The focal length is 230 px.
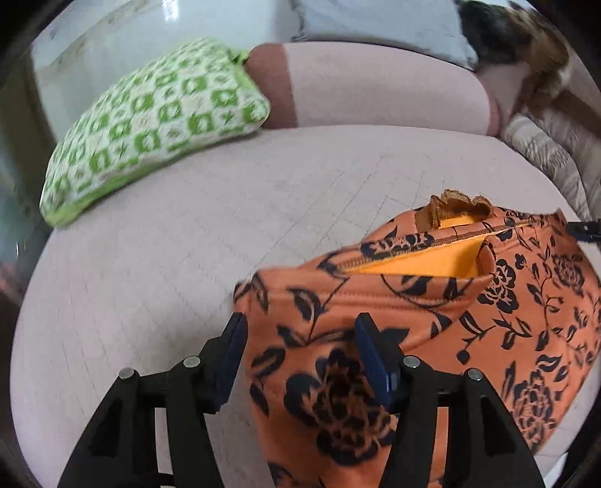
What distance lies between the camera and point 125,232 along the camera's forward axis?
22.7 cm

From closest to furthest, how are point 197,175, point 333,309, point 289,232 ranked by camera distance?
1. point 333,309
2. point 289,232
3. point 197,175

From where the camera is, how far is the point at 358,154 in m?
0.296

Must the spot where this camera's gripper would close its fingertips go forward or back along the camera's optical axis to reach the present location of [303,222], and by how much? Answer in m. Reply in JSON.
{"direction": "forward", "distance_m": 0.078}

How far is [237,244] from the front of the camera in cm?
19.7

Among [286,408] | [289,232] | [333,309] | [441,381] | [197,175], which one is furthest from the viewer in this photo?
[197,175]

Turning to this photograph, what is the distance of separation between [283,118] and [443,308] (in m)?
0.470

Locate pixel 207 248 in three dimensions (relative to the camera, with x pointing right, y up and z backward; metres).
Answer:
(-0.083, 0.007, -0.195)

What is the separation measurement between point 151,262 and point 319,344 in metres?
0.178

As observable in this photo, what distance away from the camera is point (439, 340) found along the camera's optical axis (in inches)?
4.33

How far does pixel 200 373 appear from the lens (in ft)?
0.224

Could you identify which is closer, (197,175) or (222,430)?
(222,430)

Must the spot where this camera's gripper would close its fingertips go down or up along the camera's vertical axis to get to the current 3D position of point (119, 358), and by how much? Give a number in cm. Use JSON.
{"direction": "down", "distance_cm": 3.9}

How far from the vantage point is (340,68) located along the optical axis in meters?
0.369

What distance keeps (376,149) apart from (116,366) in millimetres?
397

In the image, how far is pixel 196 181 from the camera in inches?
11.22

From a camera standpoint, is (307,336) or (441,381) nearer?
(441,381)

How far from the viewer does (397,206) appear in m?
0.216

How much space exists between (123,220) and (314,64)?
46.6 centimetres

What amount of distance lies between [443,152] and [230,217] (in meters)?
0.352

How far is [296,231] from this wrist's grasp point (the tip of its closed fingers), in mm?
90

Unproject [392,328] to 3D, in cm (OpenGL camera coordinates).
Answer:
(4.9, -3.8, -11.1)

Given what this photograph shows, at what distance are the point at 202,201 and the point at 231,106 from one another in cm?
20.1

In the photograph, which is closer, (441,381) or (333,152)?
(441,381)

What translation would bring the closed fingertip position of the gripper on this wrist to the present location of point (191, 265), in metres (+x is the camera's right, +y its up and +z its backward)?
(-0.094, 0.027, -0.053)

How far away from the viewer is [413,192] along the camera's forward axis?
23.2 cm

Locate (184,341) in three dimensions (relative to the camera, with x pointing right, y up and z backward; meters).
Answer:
(-0.077, -0.057, -0.132)
